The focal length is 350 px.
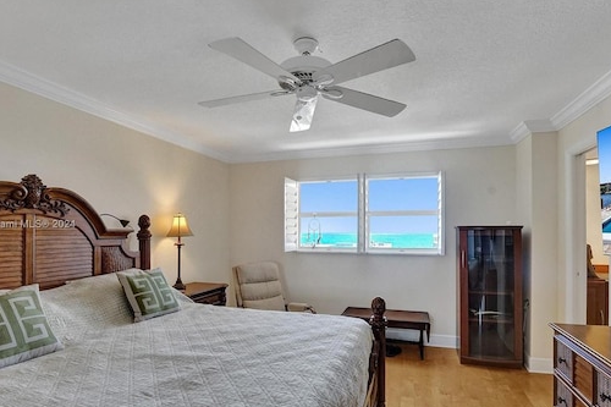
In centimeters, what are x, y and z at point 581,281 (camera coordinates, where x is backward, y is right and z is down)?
(-309, 246, 70)

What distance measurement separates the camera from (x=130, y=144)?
3.40 meters

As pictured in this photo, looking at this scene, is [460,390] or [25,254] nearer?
[25,254]

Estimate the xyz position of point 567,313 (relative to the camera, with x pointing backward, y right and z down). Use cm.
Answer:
(-312, 238, 100)

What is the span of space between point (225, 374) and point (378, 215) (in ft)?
10.7

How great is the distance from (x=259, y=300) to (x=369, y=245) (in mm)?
1518

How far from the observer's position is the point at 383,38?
6.49 ft

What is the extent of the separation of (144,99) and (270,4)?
5.51 ft

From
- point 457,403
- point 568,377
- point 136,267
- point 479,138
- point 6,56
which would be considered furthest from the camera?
point 479,138

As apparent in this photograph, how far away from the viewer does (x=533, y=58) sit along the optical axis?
2.19 m

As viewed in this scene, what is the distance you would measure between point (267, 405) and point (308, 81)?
1.53 meters

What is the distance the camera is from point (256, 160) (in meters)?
4.97

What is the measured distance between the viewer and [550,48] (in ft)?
6.78

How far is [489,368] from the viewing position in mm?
3469

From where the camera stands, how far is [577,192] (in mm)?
3112

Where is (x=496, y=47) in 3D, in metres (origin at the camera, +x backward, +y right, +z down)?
(-2.06, 1.09, -0.89)

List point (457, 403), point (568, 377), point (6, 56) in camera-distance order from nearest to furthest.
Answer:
point (568, 377), point (6, 56), point (457, 403)

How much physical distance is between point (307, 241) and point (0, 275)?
321 cm

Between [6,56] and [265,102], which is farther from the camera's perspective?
[265,102]

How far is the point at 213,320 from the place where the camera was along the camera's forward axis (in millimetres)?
2411

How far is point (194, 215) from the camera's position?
14.1 feet

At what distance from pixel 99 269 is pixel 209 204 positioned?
1.84 metres

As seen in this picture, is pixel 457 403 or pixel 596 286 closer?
pixel 457 403
